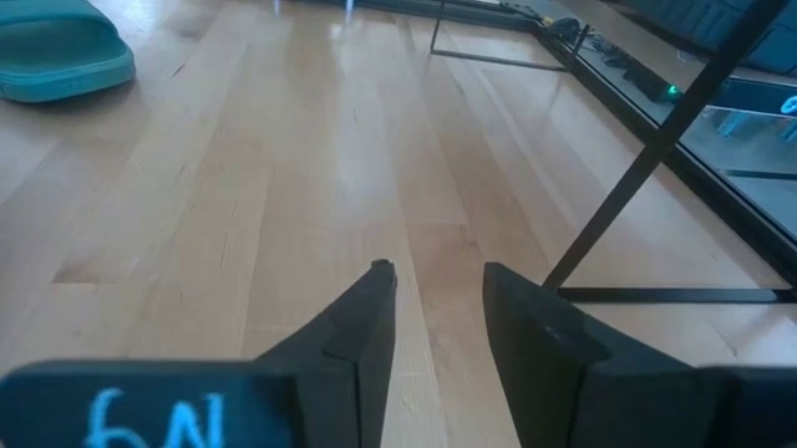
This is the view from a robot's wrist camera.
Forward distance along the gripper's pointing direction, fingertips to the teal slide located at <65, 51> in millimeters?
235 millimeters

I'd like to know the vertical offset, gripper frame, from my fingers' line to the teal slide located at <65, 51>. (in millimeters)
72 millimeters up

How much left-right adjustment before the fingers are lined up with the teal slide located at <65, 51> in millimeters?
269 millimeters to the left

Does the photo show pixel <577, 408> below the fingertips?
yes

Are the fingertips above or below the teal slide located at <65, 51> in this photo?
below

